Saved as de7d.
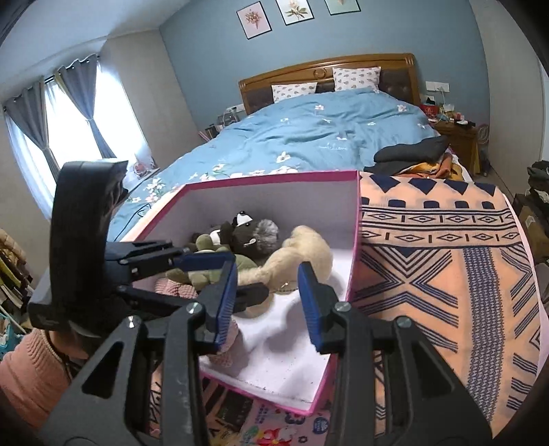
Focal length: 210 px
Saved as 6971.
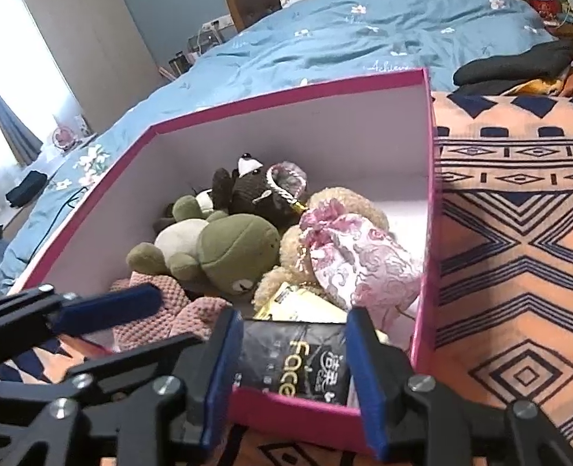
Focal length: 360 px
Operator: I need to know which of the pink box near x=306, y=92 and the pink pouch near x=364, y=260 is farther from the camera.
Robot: The pink box.
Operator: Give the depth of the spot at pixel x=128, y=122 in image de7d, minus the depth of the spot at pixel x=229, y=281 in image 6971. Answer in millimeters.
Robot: 1731mm.
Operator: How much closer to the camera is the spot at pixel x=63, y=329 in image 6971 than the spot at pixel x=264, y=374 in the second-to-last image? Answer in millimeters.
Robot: 34mm.
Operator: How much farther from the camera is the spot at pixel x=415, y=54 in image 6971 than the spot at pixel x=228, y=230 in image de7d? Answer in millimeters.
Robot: 528mm.
